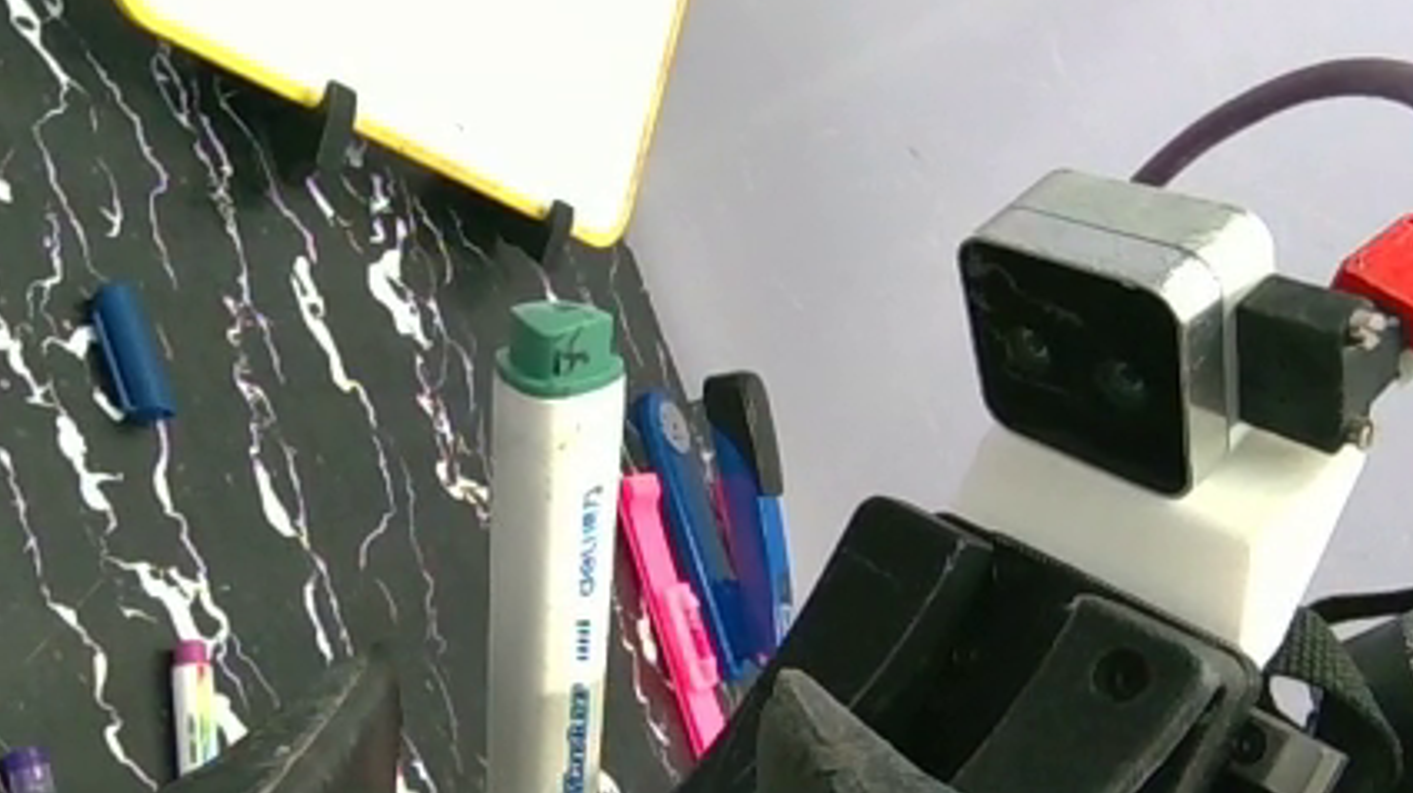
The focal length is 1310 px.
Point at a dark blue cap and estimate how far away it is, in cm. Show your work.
Location: (118, 311)
Endpoints: (111, 283), (151, 421)
Size in pixels = sqrt((151 - 111)**2 + (421 - 283)**2) = 144 px
True size ~ 4.3 cm
Depth = focal length * true size / size in pixels = 1310 * 4.3 / 144 = 39.1 cm
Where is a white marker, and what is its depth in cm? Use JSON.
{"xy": [561, 374], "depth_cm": 12.2}
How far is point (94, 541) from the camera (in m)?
0.360
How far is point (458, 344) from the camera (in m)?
0.546
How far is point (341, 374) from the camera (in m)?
0.476
